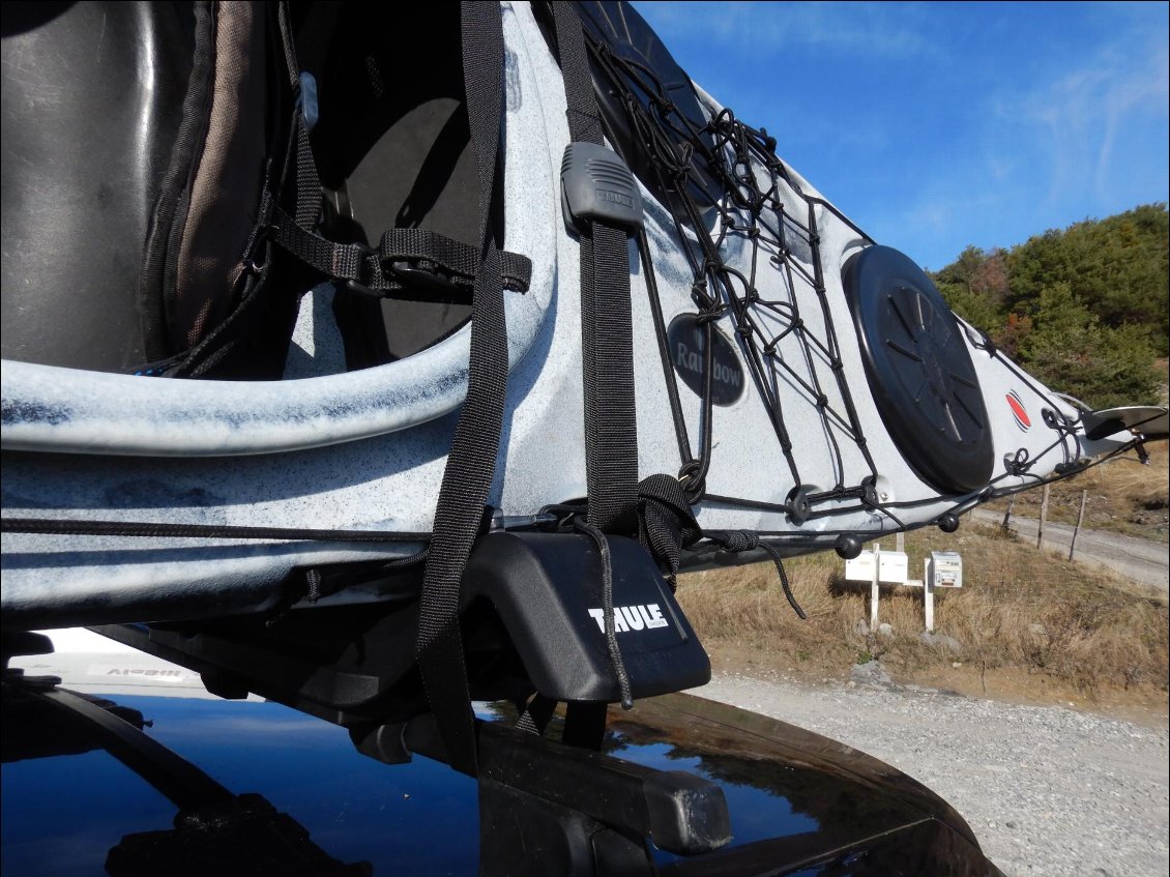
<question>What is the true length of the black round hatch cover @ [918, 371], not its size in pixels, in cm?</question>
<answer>24.0</answer>
